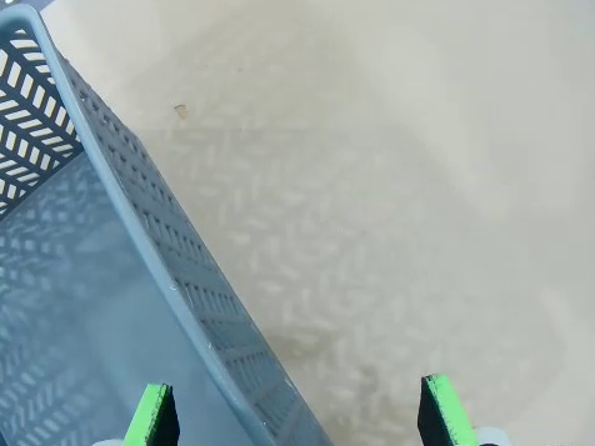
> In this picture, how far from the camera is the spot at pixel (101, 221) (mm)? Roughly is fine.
269
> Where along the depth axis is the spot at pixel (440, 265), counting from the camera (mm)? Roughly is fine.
246
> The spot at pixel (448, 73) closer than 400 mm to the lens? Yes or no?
yes
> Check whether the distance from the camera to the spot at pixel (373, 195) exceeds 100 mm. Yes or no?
yes
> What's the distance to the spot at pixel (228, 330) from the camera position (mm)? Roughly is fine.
182
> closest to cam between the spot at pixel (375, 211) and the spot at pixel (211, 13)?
spot at pixel (375, 211)
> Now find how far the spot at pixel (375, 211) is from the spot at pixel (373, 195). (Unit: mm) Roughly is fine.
10
